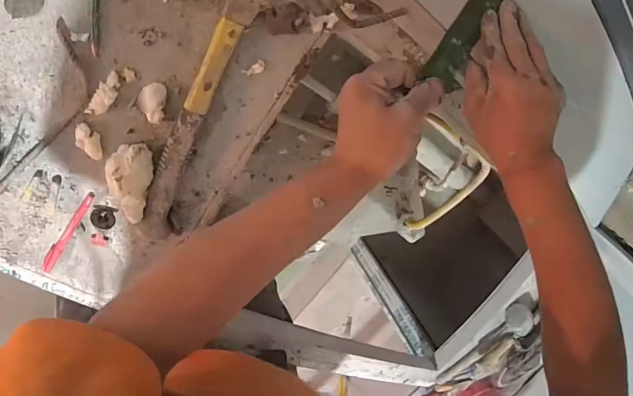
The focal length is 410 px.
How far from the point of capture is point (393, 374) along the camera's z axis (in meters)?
0.861

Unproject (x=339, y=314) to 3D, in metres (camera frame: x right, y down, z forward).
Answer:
(0.102, 0.462, 1.595)

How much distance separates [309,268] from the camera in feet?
5.076

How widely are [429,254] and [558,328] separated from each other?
1.529 meters

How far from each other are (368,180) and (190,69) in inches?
8.84

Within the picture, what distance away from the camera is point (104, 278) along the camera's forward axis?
0.505m

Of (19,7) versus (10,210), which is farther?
(10,210)

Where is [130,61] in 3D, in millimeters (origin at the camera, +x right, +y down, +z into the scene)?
(-192, -146, 382)

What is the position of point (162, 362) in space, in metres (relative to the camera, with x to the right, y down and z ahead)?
(-0.126, 0.142, 0.311)

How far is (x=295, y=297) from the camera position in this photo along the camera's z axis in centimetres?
157.8

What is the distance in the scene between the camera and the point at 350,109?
368mm

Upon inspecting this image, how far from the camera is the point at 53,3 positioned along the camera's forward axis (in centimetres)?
32.1

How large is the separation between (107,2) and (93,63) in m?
0.067

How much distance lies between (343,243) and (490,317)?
70.7 cm

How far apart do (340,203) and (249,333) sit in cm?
38.4

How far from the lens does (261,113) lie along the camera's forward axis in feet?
1.533

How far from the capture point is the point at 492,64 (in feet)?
1.158

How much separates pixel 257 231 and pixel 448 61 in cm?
25.1

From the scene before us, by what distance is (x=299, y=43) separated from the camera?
435 mm
